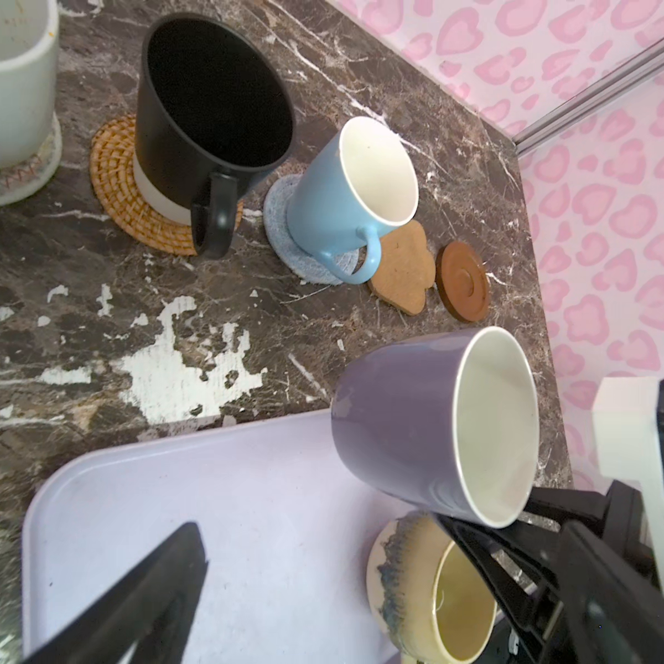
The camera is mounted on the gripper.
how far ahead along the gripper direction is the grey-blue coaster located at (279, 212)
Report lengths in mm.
Approx. 296 millimetres
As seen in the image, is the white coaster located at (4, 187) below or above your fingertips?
Above
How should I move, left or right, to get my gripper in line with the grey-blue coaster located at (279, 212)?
Left
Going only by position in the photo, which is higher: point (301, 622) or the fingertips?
The fingertips
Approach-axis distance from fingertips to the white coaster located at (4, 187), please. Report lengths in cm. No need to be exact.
Approx. 18 centimetres
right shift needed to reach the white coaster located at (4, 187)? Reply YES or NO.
NO
